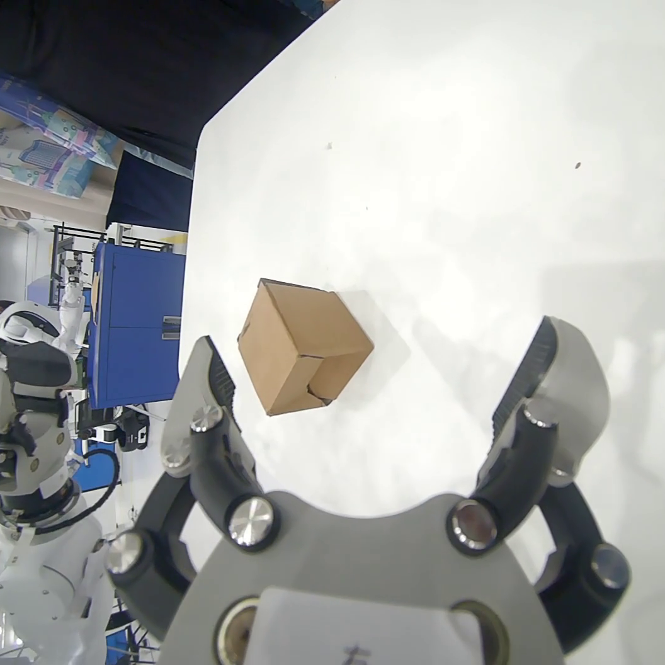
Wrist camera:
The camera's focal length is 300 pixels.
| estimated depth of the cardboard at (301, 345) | 22.6 cm |
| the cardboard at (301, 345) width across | 10.8 cm |
